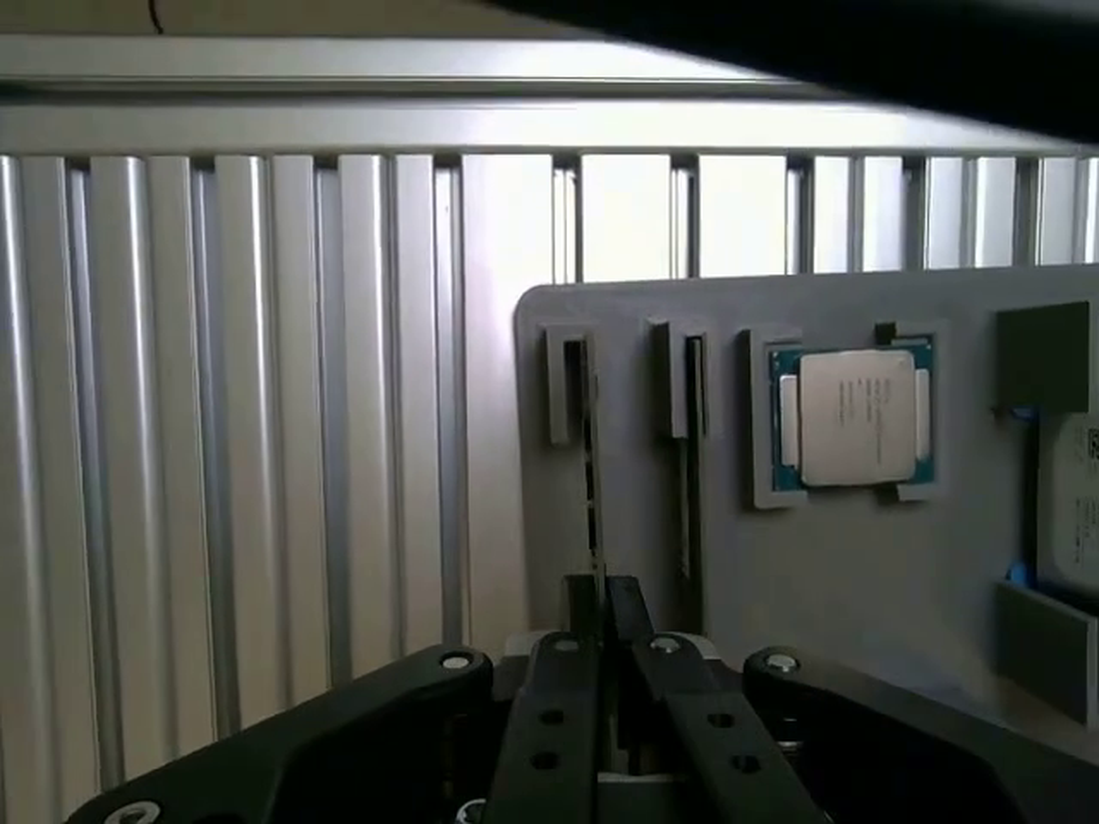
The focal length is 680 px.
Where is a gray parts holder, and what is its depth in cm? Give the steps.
Location: (880, 582)
Edges: (526, 512), (1022, 512)
Apparent span = 1022 - 526 = 496 px
Physical span ~ 17.1 cm
Distance from the camera = focal length * physical span / apparent span = 680 * 17.1 / 496 = 23.4 cm
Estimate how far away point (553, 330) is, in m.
0.209
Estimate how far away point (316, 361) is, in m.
0.227
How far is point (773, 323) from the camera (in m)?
0.223
